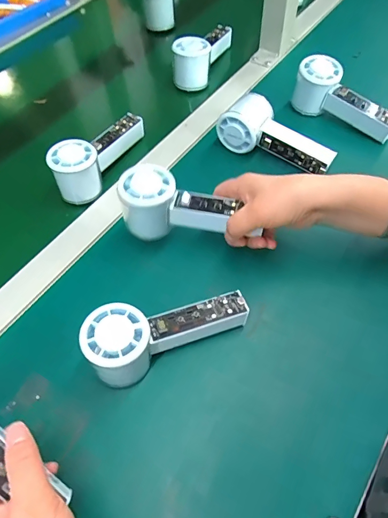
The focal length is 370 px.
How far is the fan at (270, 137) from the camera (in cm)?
48.2
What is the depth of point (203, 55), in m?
0.558
